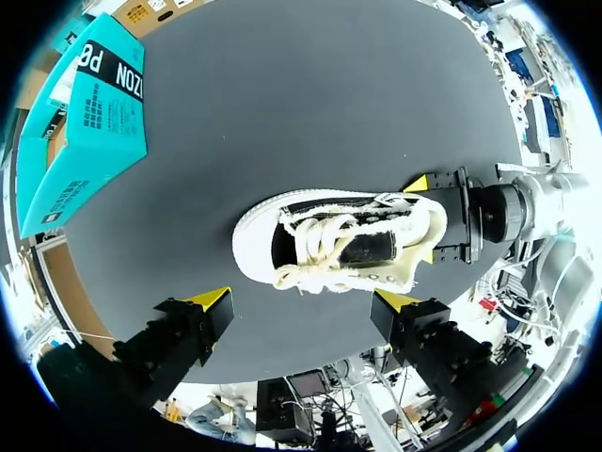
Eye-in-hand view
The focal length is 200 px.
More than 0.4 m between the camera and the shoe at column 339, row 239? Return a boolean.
false

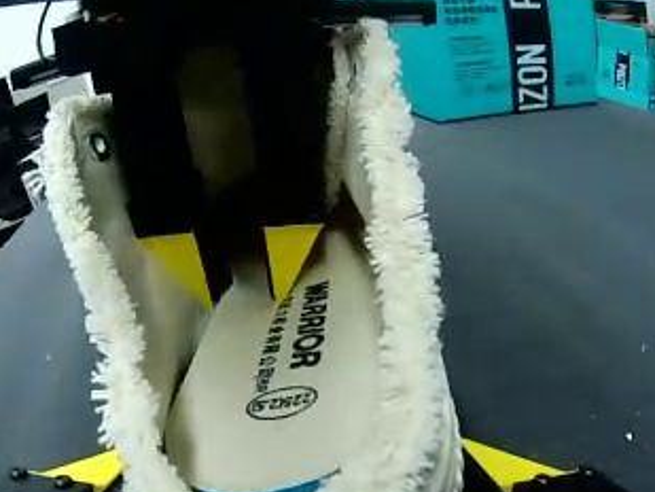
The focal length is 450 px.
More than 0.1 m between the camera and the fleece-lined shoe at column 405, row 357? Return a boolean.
false

